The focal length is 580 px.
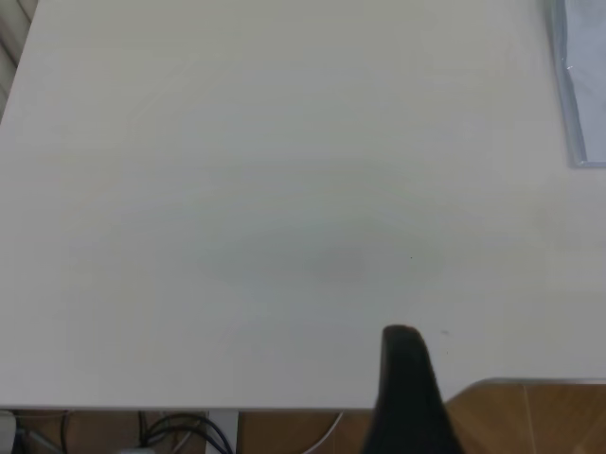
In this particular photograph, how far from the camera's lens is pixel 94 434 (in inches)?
49.02

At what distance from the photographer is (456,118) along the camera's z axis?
22.62 inches

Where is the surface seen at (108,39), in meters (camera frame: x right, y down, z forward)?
(-0.214, -0.208, 0.623)

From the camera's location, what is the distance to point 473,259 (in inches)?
20.04

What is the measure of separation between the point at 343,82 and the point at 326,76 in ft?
0.064

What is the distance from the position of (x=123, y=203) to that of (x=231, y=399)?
0.208 meters

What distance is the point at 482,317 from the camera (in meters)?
0.486

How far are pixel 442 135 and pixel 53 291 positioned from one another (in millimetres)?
383

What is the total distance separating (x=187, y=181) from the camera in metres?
0.546

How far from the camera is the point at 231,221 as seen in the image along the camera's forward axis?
1.729 ft

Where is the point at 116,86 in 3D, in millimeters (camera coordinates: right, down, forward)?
(-196, -150, 595)

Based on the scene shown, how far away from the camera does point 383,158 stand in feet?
1.823

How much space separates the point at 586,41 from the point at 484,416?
2.858ft

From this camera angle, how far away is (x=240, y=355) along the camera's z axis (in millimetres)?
472

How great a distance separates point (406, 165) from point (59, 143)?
1.099 feet

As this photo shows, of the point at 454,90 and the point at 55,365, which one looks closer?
the point at 55,365

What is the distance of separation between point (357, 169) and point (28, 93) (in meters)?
0.342

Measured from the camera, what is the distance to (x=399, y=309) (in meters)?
0.489

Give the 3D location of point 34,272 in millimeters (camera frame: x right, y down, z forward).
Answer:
(-237, 34, 506)

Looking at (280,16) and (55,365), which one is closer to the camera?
(55,365)
